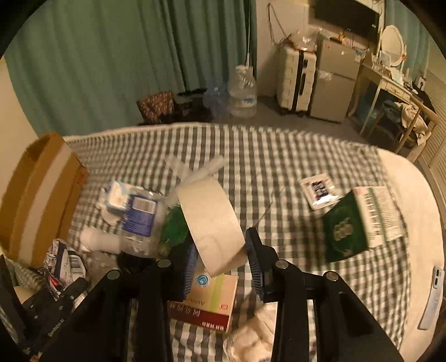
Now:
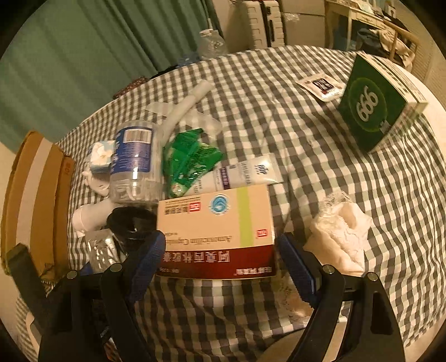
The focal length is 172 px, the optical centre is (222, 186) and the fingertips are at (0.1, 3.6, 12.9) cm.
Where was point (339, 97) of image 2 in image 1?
[328, 206]
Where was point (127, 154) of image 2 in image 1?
[134, 220]
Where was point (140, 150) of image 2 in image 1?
[145, 219]
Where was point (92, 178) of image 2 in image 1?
[106, 211]
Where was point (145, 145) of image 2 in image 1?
[149, 215]
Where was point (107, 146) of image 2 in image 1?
[124, 190]
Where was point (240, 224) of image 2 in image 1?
[212, 297]
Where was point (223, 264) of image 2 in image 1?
[194, 316]
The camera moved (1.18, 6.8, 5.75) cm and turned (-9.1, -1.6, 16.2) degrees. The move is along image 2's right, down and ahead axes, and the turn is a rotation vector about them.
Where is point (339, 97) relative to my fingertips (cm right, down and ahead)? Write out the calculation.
In image 1: (328, 206)
Lens distortion: too large to triangulate
Depth ≈ 17.7 cm
Right of the camera ≈ 16.5 cm
Down from the camera ≈ -12.6 cm
From the fingertips = (right, down, depth) - fingertips = (16.5, -12.6, 17.7) - (0.1, 3.6, 12.9) = (16.4, -16.2, 4.8) cm
Between the fingers? no
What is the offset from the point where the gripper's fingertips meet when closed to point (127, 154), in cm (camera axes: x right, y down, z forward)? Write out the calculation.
In image 1: (134, 220)
Lens distortion: too large to triangulate
Depth ≈ 15.4 cm
Right of the camera ≈ -9.7 cm
Down from the camera ≈ -3.3 cm
From the fingertips = (right, down, depth) - fingertips = (-9.7, -3.3, 15.4) - (0.1, 3.6, 12.9) = (-9.8, -6.9, 2.5) cm
Between the fingers? no
